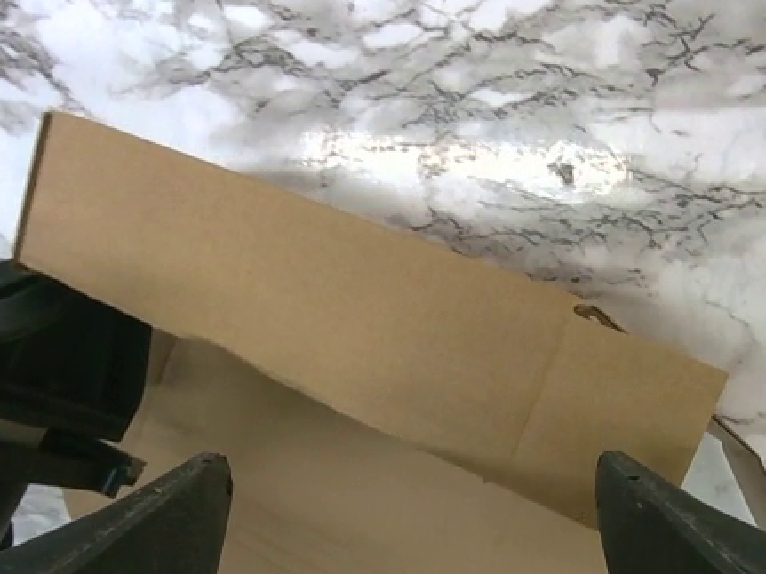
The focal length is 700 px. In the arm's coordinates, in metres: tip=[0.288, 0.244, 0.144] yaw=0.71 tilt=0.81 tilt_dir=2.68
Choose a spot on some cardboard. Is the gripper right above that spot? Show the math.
Cardboard: at (411, 402)
Going straight down, the gripper lands at: (459, 439)
Offset right in the image: about -0.013 m
Offset up in the image: about 0.009 m
Image right, in the arm's axes = (cos(yaw), sin(yaw)) = (cos(0.71), sin(0.71)) = (0.758, 0.652)
Image up, in the arm's axes = (-sin(yaw), cos(yaw)) = (-0.652, 0.758)
Move = offset right * image right + offset up * image up = -0.013 * (0.758, 0.652) + 0.009 * (-0.652, 0.758) = (-0.016, -0.002) m
Target = tip + move = (0.288, 0.244) + (-0.016, -0.002) = (0.272, 0.242) m
Distance to move = sqrt((-0.016)^2 + (-0.002)^2) = 0.016 m
Lined up (within 0.02 m)? 0.016 < 0.02, so yes
